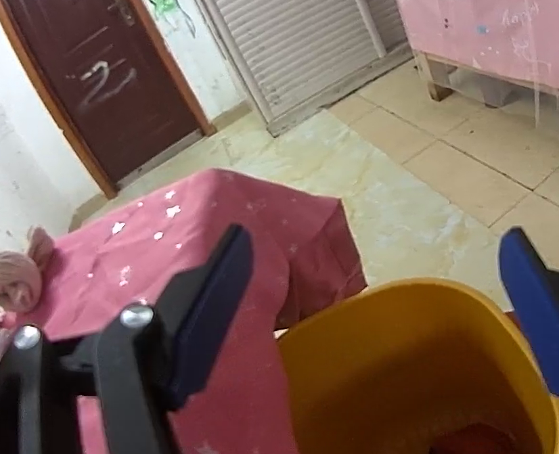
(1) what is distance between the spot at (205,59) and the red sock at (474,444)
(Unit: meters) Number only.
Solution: 2.532
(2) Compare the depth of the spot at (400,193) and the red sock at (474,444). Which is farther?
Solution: spot at (400,193)
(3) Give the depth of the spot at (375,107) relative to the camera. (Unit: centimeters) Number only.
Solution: 189.5
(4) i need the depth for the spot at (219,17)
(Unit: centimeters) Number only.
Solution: 179.4
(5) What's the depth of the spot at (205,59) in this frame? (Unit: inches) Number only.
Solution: 96.4
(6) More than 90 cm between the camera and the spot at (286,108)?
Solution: yes
